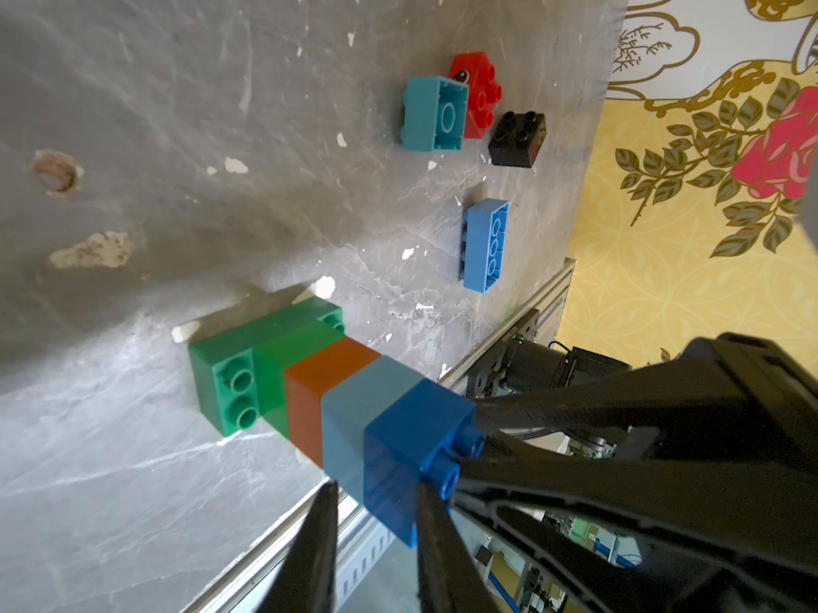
Input: does the light blue brick at 360,398 fall within 0.04 m of gripper tips
Write 1 for yes and 0 for no.
Output: 1
